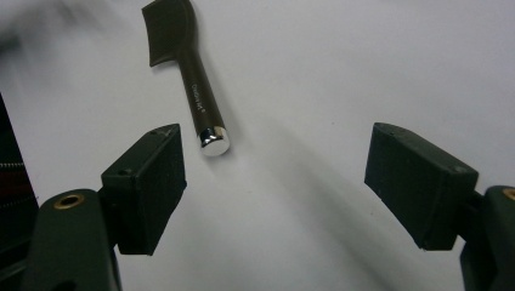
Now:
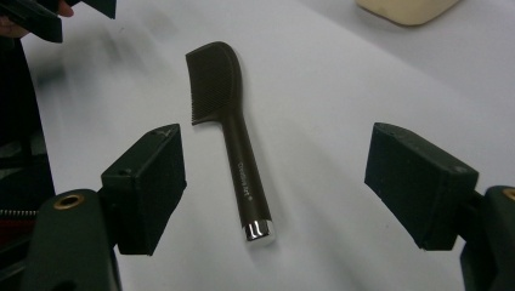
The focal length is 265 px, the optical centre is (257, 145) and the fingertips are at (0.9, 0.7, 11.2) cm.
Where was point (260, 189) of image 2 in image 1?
[214, 105]
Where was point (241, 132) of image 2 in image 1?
[195, 62]
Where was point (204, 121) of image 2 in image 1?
[161, 62]
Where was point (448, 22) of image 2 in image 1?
out of view
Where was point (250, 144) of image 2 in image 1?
[205, 73]
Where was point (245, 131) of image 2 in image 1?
[200, 62]
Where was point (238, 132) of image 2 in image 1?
[192, 61]
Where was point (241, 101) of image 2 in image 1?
[195, 38]
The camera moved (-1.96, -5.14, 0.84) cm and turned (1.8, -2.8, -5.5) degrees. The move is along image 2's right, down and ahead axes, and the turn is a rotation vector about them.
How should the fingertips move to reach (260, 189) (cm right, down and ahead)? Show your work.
Same point in image 1: (214, 105)
Lens distortion: small
Corrected for the turn = (214, 105) rotated by (-1.8, 2.8, 5.5) degrees = (231, 110)
Shift in y = 110 - 189 = -79 px
Pixels from centre = 110 - 145 = -35 px
Depth = (focal length * move down - pixels from centre * move ahead) / shift = (265 * (-5.14) - (-35) * 0.84) / (-79) = (-1362.1 - (-29.4)) / (-79) = -1332.7 / (-79) = 16.9 cm
Right of the camera = (x - centre x) * depth / focal length = (260 - 257) * 16.9 / 265 = 0.2 cm
Down from the camera = (y - centre y) * depth / focal length = (189 - 145) * 16.9 / 265 = 2.8 cm
Offset = (right, down, depth) - fingertips = (0.2, 2.8, 16.9) - (0.9, 0.7, 11.2) = (-0.7, 2.1, 5.7) cm
Between the fingers? no
